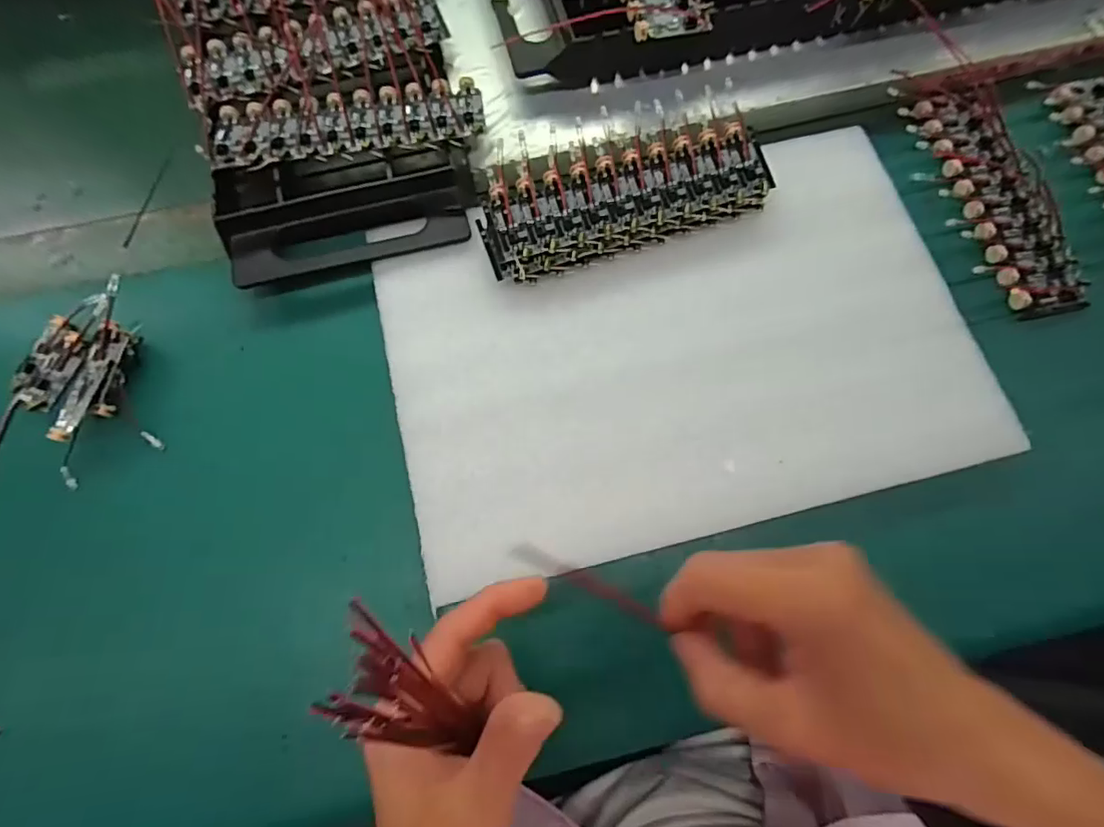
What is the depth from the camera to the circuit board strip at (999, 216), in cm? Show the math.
Edge pixels: (929, 90), (1069, 311)
True size across the line of sight ≈ 16.0 cm
Size in pixels = √((1069 - 929)² + (311 - 90)²) = 262 px
Focal length ≈ 550 px
Depth = focal length · true size / size in pixels = 550 · 16.0 / 262 = 33.6 cm
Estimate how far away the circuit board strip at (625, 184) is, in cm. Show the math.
Edge pixels: (478, 227), (759, 143)
True size across the line of sight ≈ 17.1 cm
Size in pixels = √((759 - 478)² + (227 - 143)²) = 293 px
Depth = focal length · true size / size in pixels = 550 · 17.1 / 293 = 32.1 cm
